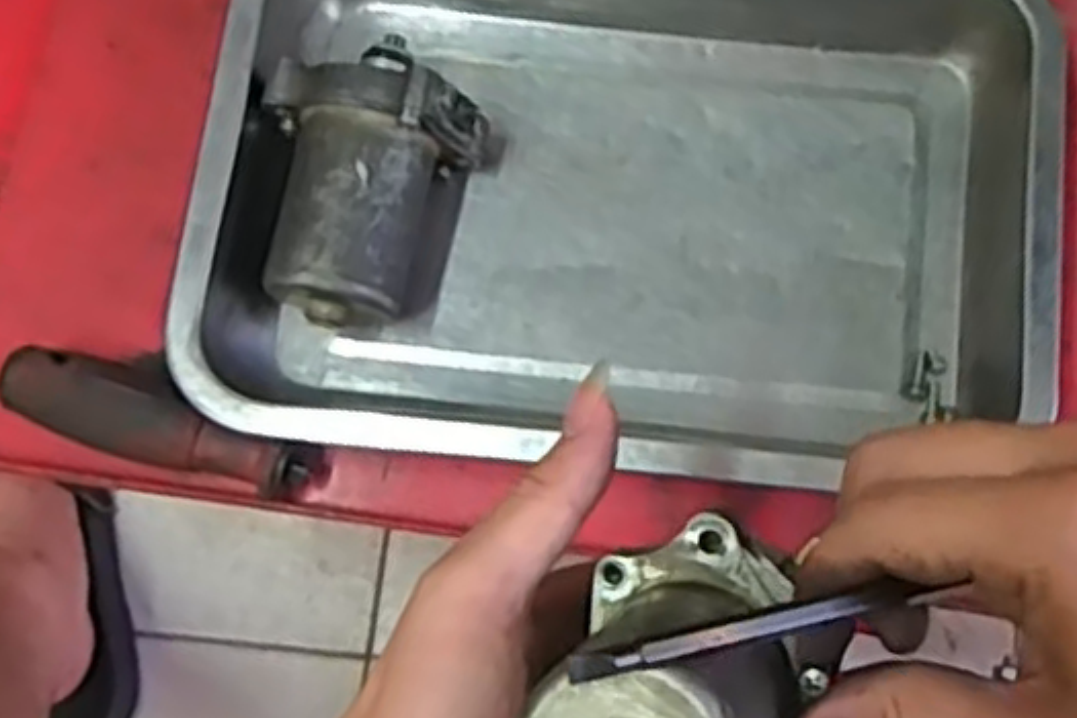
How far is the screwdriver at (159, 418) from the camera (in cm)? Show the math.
Opposite edges: (0, 370), (326, 460)
Actual size across the view ≈ 12.3 cm
Apparent size = √((326 − 0)² + (460 − 370)²) = 338 px
Focal length ≈ 1250 px
Depth = focal length × actual size ÷ apparent size = 1250 × 12.3 ÷ 338 = 45.5 cm
